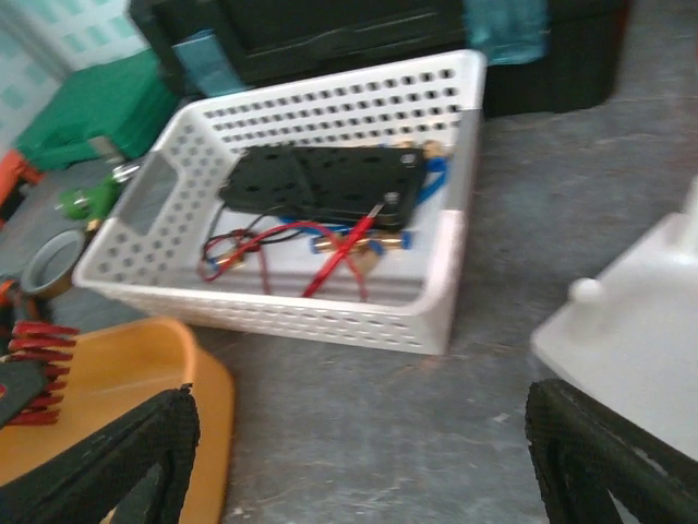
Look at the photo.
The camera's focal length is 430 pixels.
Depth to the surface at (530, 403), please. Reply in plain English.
The depth is 0.090 m.
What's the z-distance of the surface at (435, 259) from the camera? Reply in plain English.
The depth is 0.216 m.
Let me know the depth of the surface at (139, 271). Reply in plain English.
The surface at (139, 271) sits about 0.372 m away.
